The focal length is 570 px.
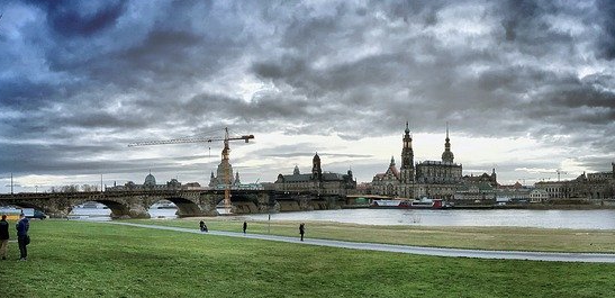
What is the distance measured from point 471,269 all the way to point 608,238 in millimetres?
27648

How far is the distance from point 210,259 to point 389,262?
9.21 metres

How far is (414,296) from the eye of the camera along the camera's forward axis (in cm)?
2241

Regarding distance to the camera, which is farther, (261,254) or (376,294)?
(261,254)

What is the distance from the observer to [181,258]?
2885 centimetres

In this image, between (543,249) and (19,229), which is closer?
(19,229)

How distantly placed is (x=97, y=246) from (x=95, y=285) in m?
11.2

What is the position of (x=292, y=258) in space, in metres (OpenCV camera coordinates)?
(-0.80, 6.02, 31.40)

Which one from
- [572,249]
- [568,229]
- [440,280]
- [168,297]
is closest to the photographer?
[168,297]

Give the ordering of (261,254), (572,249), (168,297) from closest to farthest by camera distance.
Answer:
(168,297), (261,254), (572,249)

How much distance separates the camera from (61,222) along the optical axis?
6059 cm

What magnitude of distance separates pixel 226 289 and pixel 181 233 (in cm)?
2752

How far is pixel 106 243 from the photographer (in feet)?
111

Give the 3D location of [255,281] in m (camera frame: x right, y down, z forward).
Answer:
(-2.21, 5.68, 24.39)

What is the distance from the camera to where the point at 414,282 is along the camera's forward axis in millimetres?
24668

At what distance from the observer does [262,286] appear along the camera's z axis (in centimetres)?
2374

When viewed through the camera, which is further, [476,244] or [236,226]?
[236,226]

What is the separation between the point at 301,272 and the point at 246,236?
20762 millimetres

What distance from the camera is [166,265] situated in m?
26.4

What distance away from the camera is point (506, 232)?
6125 cm

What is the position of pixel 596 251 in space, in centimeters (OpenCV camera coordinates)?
(1867, 661, 3639)

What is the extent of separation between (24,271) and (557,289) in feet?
69.2

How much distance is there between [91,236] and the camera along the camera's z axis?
128ft
